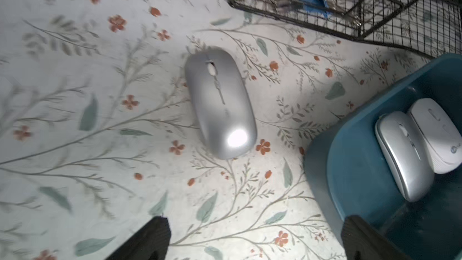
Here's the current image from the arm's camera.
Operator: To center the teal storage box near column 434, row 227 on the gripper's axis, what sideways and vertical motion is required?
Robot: 0.207 meters to the right, 0.111 meters down
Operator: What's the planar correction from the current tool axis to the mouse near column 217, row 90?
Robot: 0.035 meters to the left, 0.027 meters up
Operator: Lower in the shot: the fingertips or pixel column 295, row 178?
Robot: the fingertips
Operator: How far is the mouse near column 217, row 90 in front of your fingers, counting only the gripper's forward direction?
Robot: 0.116 meters
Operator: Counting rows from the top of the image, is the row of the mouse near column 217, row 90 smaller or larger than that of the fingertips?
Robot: smaller
